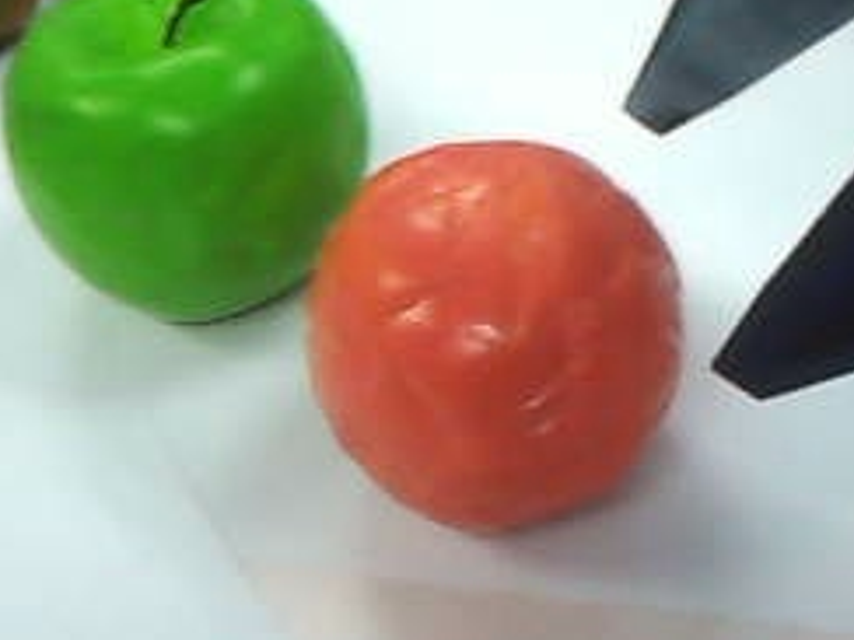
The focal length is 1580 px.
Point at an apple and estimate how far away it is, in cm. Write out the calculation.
Location: (183, 110)
Endpoints: (23, 195), (358, 83)
Size in pixels = √((358 − 23)² + (195 − 83)²) = 353 px
Physical size ≈ 7.6 cm
Depth = focal length × physical size ÷ size in pixels = 1580 × 7.6 ÷ 353 = 34.0 cm
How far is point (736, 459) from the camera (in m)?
0.33
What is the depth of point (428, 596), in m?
0.31
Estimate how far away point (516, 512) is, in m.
0.30
